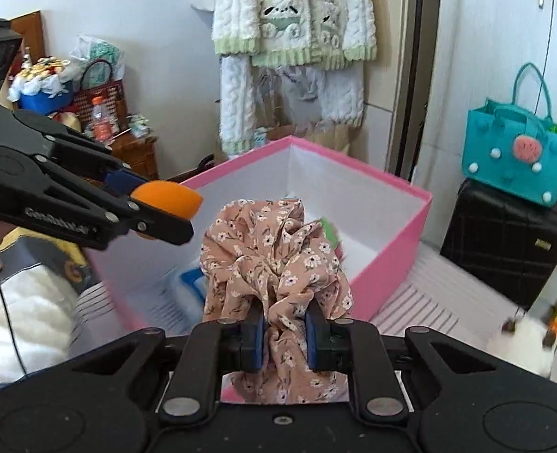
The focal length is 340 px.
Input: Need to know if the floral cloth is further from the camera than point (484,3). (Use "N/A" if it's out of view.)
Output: No.
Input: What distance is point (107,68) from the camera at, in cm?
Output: The camera is 110.5 cm from point (107,68).
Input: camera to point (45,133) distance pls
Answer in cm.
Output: That's 18.5 cm.
